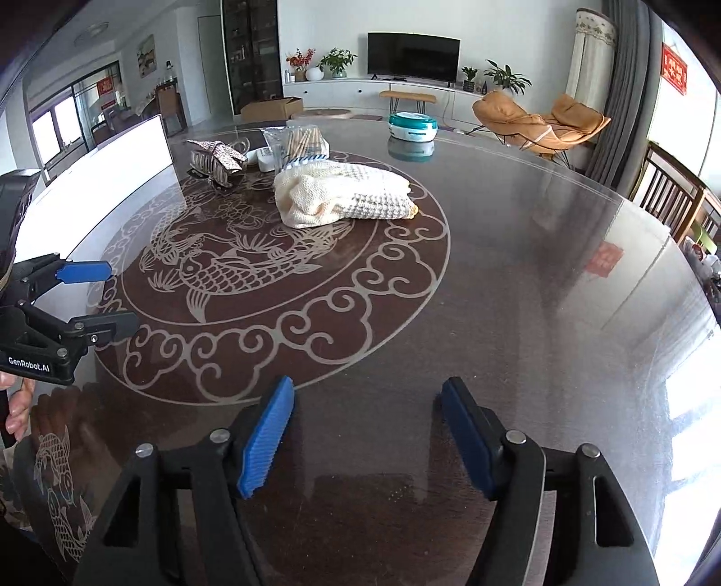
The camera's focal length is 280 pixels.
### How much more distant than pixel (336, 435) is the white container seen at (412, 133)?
approximately 0.216 metres

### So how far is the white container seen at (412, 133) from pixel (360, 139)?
approximately 0.074 metres

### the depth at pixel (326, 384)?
approximately 0.125 metres

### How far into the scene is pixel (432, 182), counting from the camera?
approximately 0.252 metres

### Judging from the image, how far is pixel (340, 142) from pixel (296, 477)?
approximately 0.383 metres

